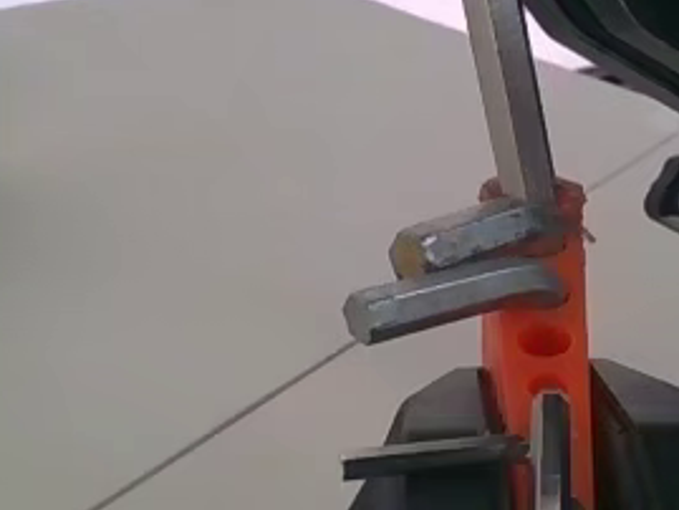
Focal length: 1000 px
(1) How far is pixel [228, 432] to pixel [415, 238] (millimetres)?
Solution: Around 249 millimetres.
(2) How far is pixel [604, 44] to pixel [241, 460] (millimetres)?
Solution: Around 241 millimetres.
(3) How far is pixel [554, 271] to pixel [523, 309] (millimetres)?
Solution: Around 4 millimetres.
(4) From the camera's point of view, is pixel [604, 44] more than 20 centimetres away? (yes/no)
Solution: no
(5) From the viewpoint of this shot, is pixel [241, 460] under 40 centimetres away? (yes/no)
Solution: yes
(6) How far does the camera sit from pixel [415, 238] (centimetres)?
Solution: It's about 7.8 centimetres away.
